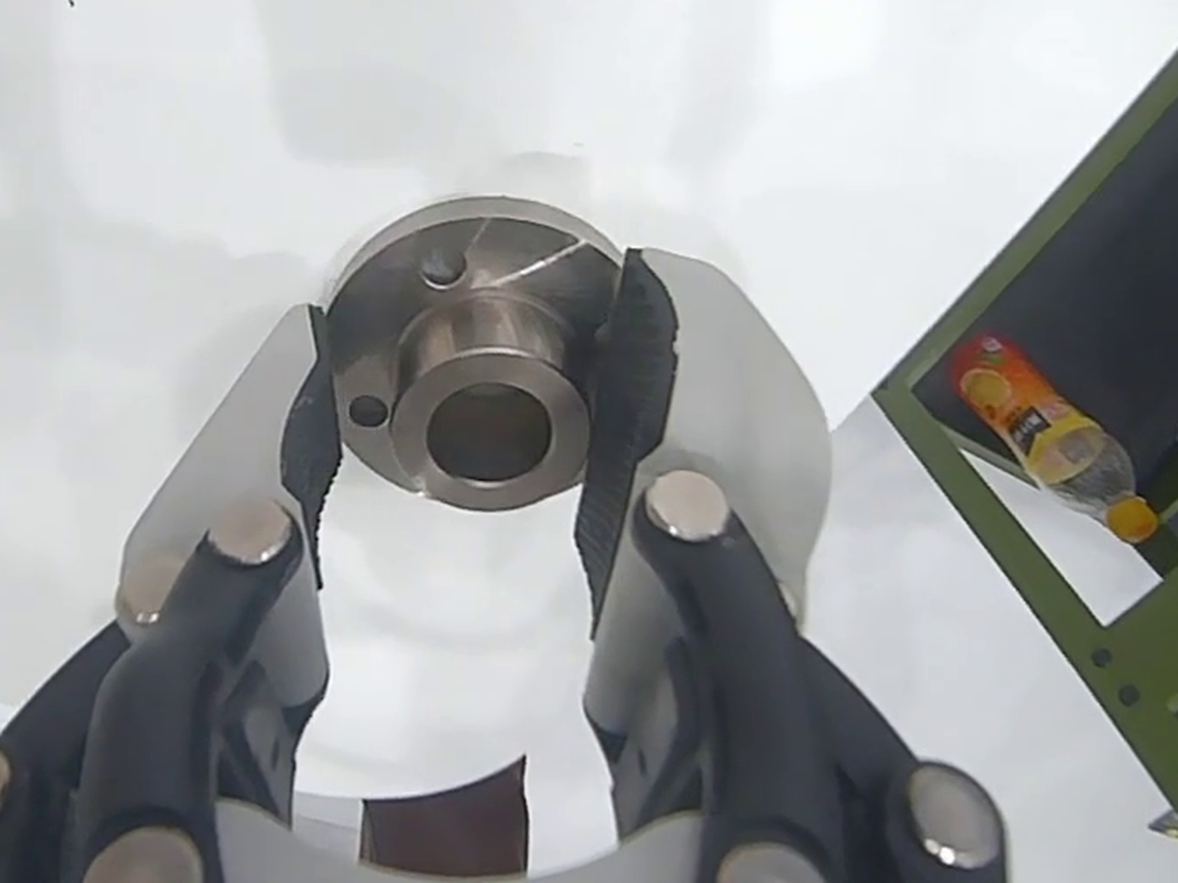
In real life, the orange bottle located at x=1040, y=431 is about 20.8 cm long.
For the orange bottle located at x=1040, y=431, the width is 6.5 cm.
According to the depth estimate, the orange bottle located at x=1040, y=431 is 65.3 cm from the camera.
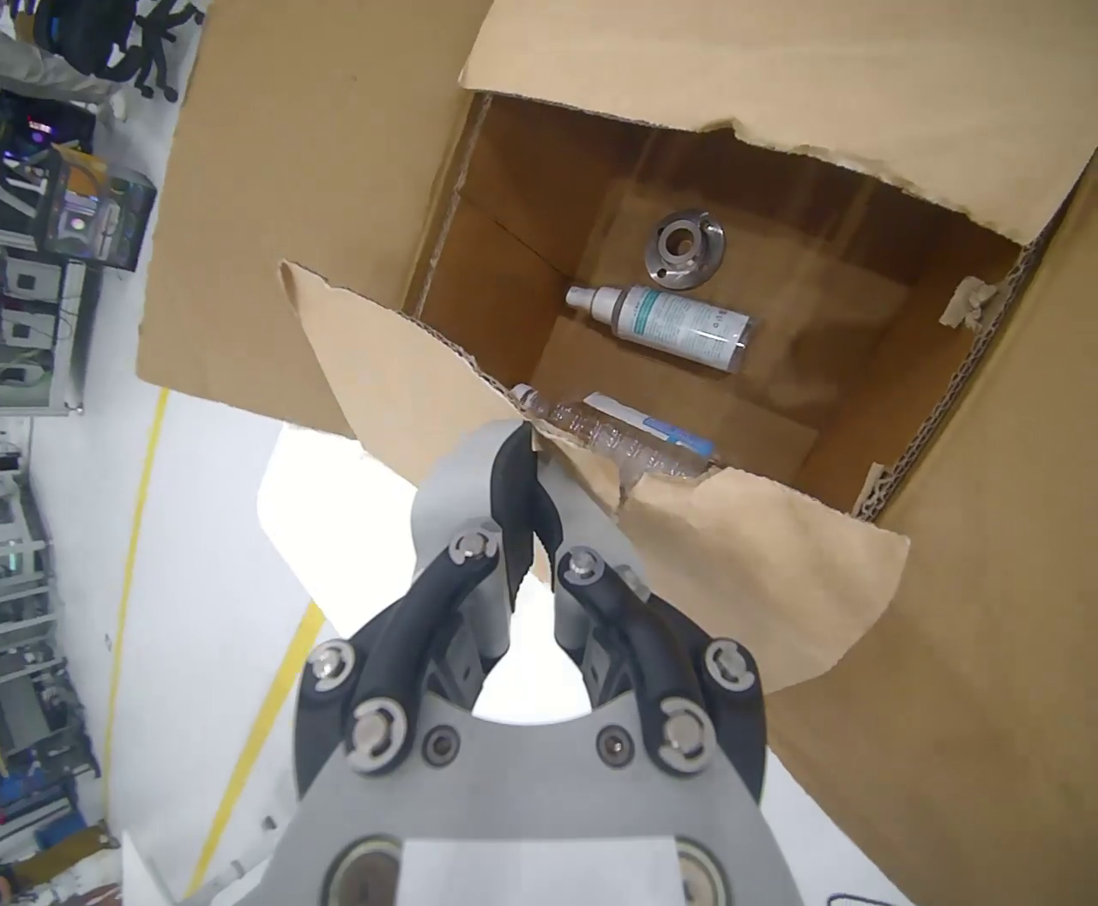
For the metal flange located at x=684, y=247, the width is 5.6 cm.
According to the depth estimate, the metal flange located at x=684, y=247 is 29.3 cm from the camera.
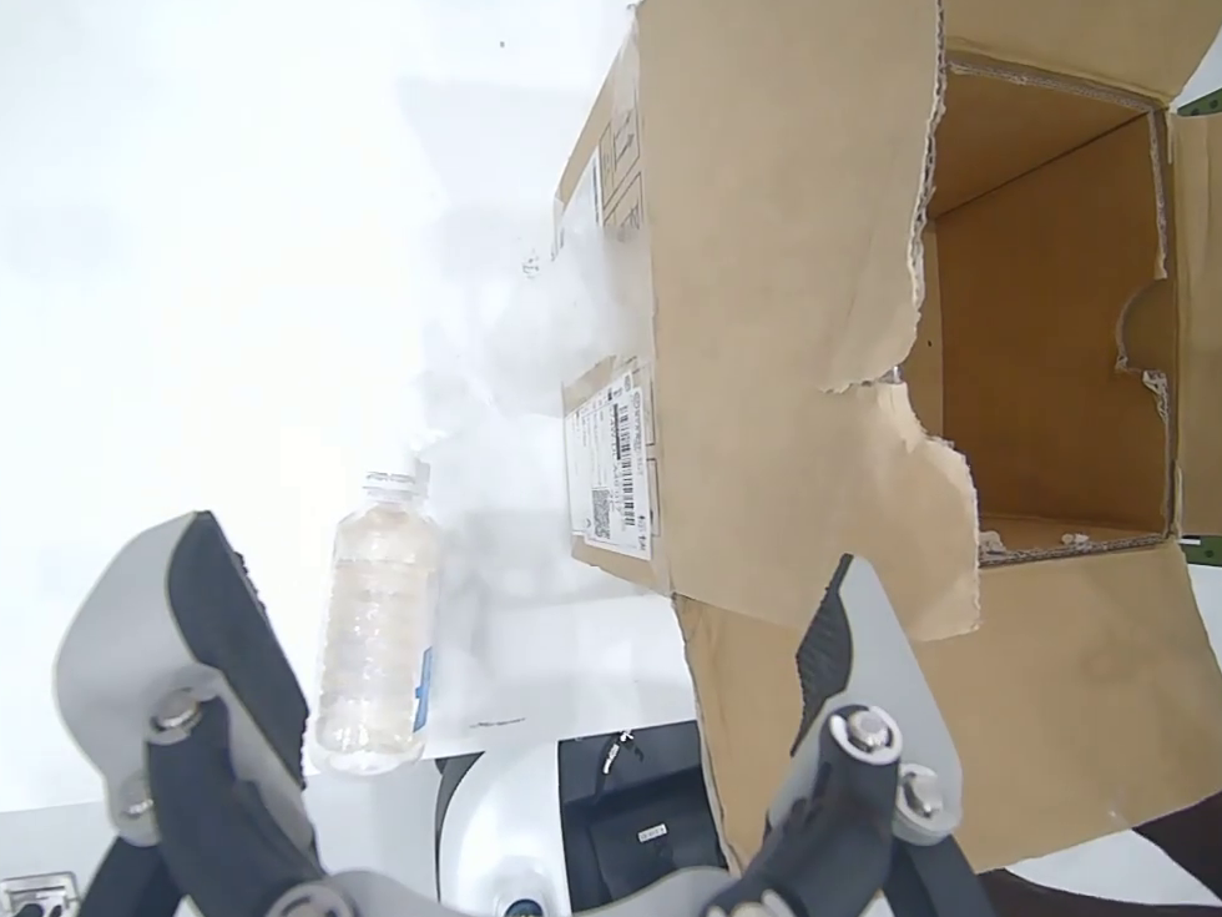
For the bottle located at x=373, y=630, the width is 6.0 cm.
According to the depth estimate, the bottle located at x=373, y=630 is 33.0 cm from the camera.
